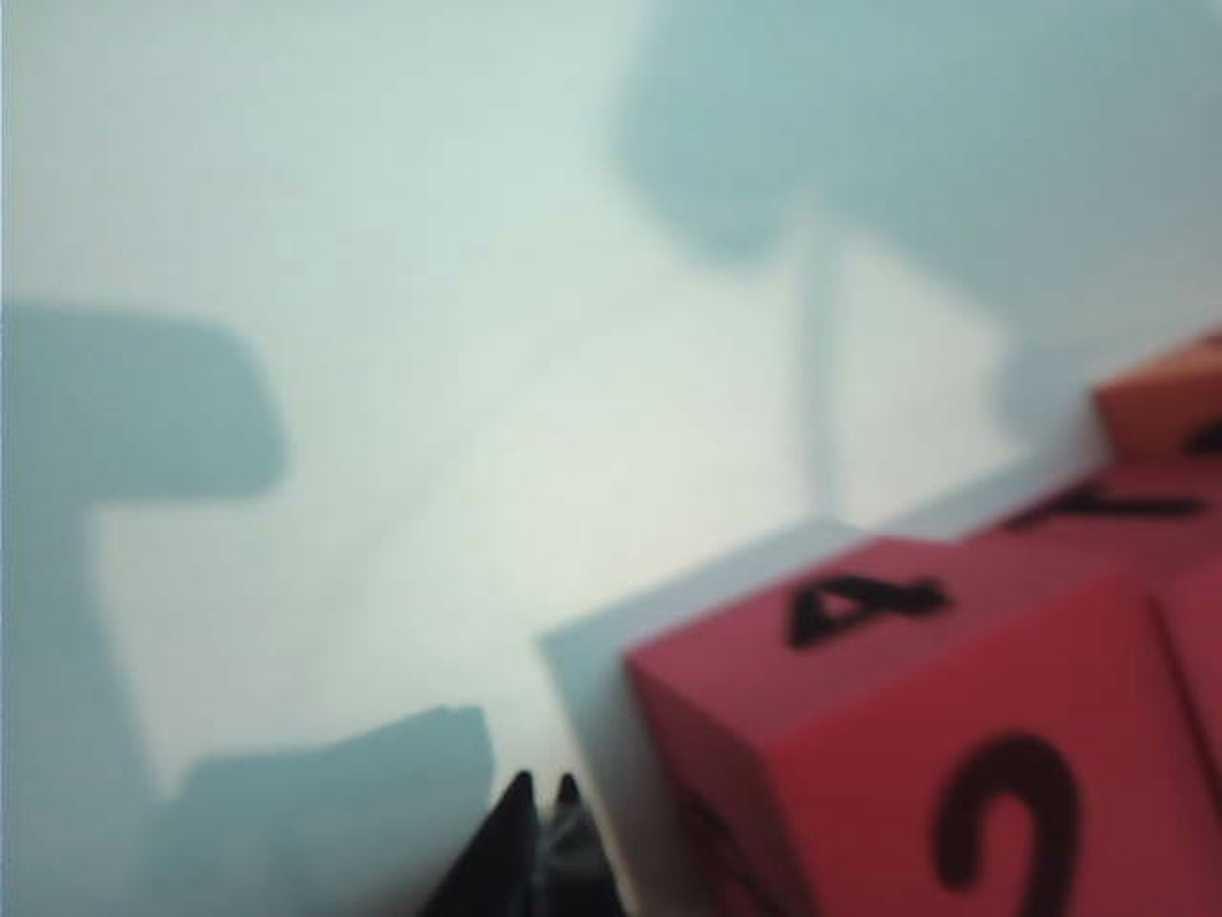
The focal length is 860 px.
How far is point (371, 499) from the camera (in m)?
0.126
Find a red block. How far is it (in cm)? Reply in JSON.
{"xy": [940, 730], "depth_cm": 9.3}
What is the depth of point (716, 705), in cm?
10.3
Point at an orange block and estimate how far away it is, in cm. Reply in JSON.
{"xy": [1159, 409], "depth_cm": 15.0}
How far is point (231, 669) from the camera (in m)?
0.120
